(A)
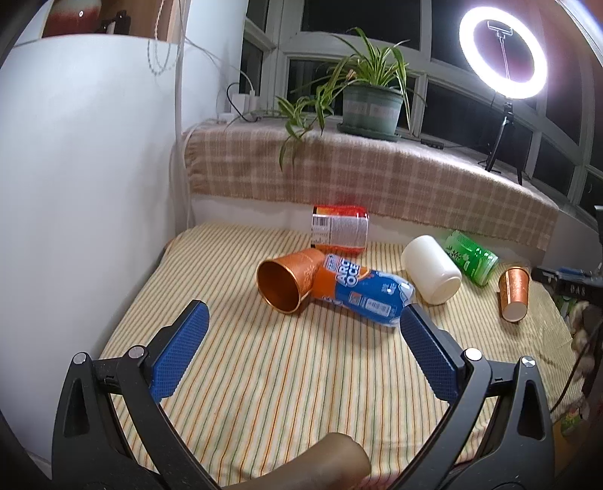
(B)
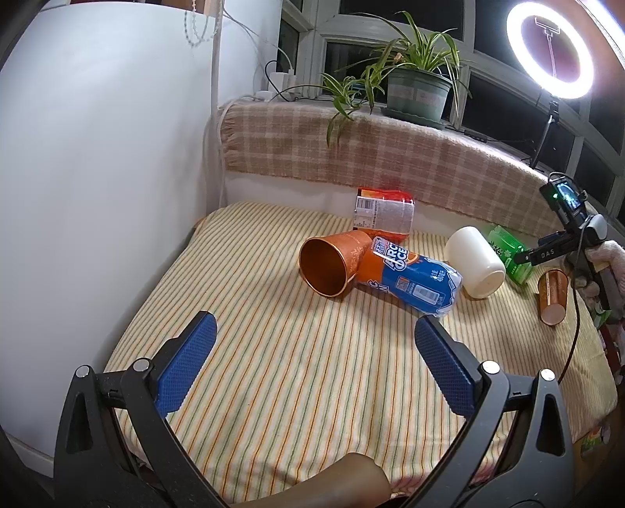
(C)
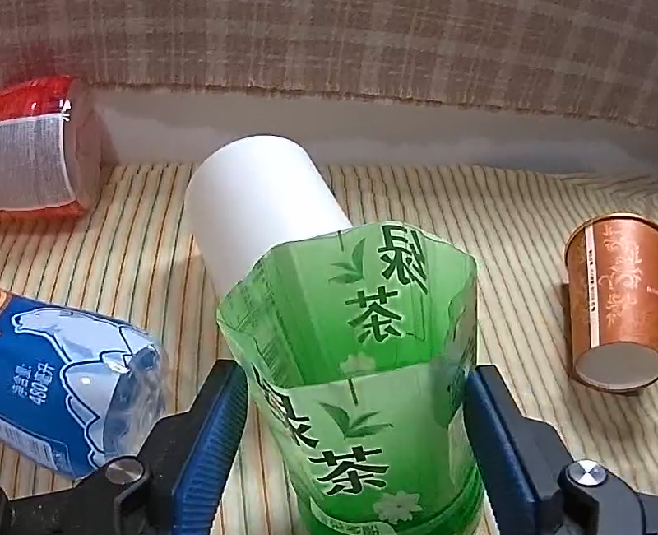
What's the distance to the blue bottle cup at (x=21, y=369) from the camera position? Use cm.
roughly 14.9cm

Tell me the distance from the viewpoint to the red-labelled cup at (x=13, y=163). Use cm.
roughly 22.8cm

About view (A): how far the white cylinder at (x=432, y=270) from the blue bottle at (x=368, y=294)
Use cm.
roughly 11.9cm

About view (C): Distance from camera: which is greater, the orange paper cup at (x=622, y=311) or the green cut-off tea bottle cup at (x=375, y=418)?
the orange paper cup

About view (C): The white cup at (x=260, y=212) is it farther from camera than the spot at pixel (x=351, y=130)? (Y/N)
N

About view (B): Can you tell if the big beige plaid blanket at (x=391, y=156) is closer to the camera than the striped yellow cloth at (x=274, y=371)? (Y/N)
N

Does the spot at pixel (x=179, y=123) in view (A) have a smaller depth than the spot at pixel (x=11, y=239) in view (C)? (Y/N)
N

